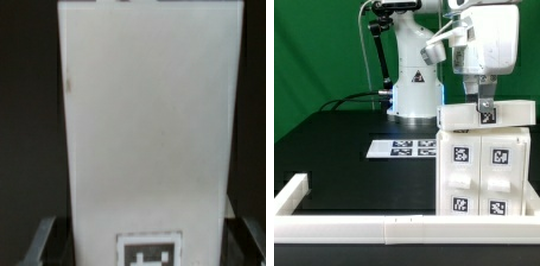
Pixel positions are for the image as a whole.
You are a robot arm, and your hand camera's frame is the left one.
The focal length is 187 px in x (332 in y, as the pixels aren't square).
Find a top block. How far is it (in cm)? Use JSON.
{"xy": [143, 119], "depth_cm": 5.5}
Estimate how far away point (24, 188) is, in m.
0.29
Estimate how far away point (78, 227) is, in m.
0.06
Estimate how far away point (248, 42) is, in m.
0.21
